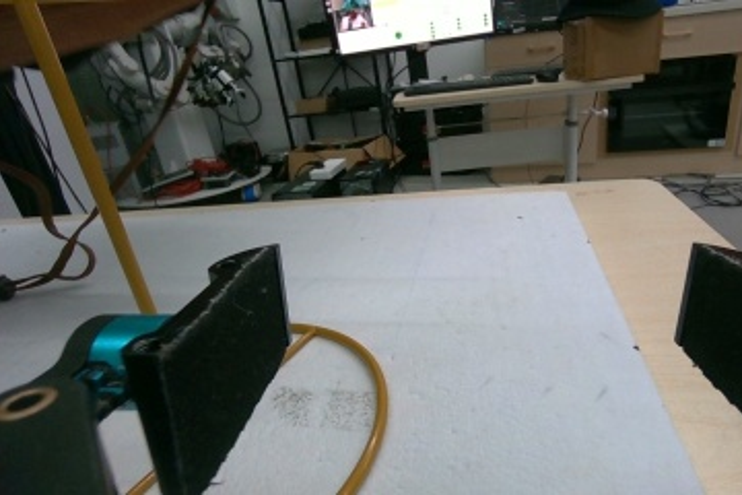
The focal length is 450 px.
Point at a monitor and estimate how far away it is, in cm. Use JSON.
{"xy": [378, 25], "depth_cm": 169.0}
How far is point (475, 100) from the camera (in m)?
1.446
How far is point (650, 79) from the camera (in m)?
2.425
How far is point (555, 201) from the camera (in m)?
0.445
